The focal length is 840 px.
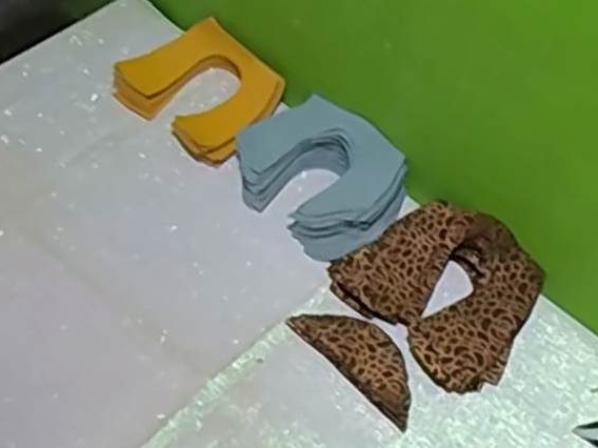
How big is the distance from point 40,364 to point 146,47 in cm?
36.3

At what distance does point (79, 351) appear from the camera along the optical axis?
0.70m

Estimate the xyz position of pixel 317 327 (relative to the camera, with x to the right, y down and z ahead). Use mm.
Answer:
(16, 87, 705)

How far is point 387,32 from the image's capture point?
2.291ft

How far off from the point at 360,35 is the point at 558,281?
0.28 meters

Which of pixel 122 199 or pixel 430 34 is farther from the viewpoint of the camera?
pixel 122 199

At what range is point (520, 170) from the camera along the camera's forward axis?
701 millimetres

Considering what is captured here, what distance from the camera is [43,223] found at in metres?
0.78

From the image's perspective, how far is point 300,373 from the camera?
2.267ft

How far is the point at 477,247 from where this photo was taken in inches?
29.15

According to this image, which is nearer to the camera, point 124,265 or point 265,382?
point 265,382

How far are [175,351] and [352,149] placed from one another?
0.25m

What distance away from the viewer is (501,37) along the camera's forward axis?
60.9 cm

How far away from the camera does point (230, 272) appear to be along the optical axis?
749 mm

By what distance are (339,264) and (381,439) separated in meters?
0.16

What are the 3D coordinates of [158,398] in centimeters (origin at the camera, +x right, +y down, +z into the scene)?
(-11.4, 14.1, 67.5)

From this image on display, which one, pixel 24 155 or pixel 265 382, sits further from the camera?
pixel 24 155

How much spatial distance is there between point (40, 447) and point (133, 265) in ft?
0.60

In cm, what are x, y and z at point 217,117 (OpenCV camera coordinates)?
(-8.2, -10.7, 83.8)

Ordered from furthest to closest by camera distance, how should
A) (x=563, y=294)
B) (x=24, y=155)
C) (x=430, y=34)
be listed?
(x=24, y=155) → (x=563, y=294) → (x=430, y=34)

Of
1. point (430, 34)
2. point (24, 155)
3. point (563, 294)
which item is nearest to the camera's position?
point (430, 34)

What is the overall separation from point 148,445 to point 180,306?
130mm

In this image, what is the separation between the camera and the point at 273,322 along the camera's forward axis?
720mm
